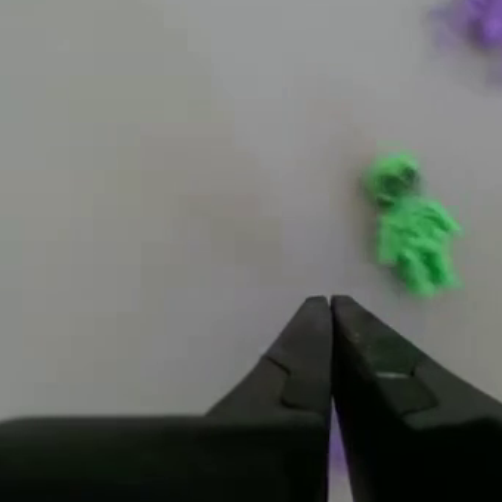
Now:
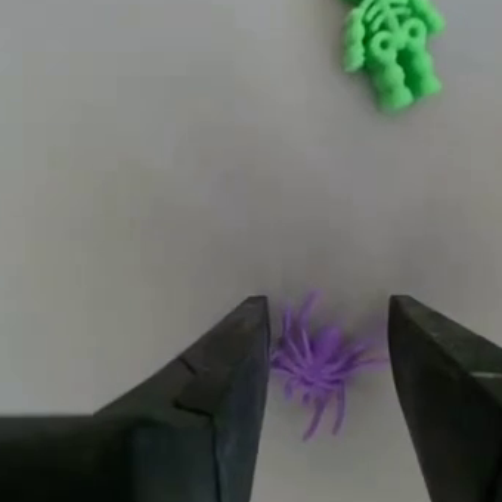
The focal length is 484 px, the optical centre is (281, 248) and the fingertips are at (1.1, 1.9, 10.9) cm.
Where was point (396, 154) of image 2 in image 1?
[422, 332]
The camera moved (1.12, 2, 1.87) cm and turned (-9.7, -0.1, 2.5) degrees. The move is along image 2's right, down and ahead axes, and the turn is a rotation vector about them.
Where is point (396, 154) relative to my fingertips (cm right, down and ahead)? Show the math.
Match in image 1: (422, 332)
Lens distortion: small
Corrected for the turn = (422, 332) rotated by (9.7, 0.1, -2.5) degrees = (423, 243)
Shift in y = 243 − 154 = 89 px
Pixels from centre = 243 − 248 = -5 px
Depth = (focal length × move down − pixels from centre × move ahead) ÷ shift = (484 × 2 − (-5) × 1.87) ÷ 89 = (968 − (-9.35)) ÷ 89 = 977.35 ÷ 89 = 11.0 cm
Right of the camera = (x − centre x) × depth ÷ focal length = (396 − 281) × 11.0 ÷ 484 = 2.6 cm
Down from the camera = (y − centre y) × depth ÷ focal length = (154 − 248) × 11.0 ÷ 484 = -2.1 cm
Offset = (right, down, depth) − fingertips = (2.6, -2.1, 11.0) − (1.1, 1.9, 10.9) = (1.5, -4.0, 0.1) cm
Would closing now pinch that exact spot? no
